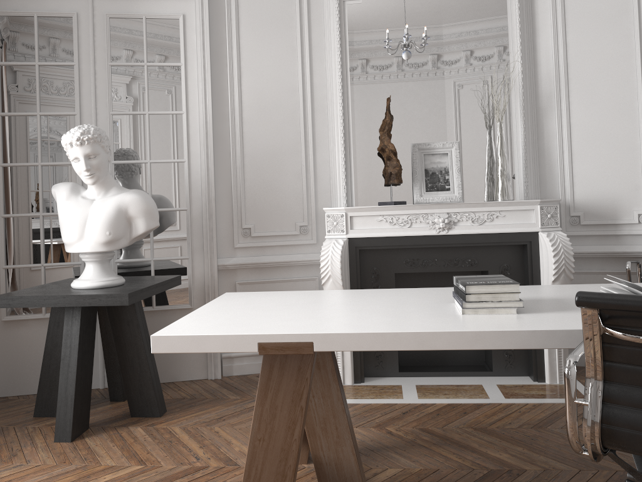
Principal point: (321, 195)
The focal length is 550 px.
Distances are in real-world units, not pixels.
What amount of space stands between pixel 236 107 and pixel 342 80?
2.57 feet

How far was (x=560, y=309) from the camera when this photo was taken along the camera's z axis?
1974 millimetres

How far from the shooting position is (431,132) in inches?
155

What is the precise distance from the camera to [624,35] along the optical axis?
3696 mm

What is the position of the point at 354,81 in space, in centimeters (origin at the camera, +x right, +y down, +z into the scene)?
(24, -82, 399)

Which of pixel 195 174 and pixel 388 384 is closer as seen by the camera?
pixel 388 384

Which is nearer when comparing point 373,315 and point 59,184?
point 373,315

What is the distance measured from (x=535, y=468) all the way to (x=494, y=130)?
2.24 meters

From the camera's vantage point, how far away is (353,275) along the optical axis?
3587 mm

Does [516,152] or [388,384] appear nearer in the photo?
[388,384]

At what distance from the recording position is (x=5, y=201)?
3.62m

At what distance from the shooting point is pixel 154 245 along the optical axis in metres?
3.77

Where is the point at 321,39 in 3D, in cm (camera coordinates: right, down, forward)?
(0, -114, 406)

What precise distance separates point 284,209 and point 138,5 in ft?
5.66

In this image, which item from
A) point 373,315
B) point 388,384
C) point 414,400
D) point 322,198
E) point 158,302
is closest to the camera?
point 373,315

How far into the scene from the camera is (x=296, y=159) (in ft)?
13.1

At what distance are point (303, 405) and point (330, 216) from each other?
188cm

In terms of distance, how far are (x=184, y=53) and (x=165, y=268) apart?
1490mm

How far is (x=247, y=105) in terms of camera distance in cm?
396

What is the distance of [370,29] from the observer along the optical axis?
399 centimetres

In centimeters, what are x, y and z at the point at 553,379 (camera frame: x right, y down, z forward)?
(144, 113, 342)

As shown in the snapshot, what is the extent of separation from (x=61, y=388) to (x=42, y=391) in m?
0.42

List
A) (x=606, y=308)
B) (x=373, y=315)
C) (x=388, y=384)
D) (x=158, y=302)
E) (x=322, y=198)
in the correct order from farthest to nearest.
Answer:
(x=322, y=198), (x=158, y=302), (x=388, y=384), (x=373, y=315), (x=606, y=308)
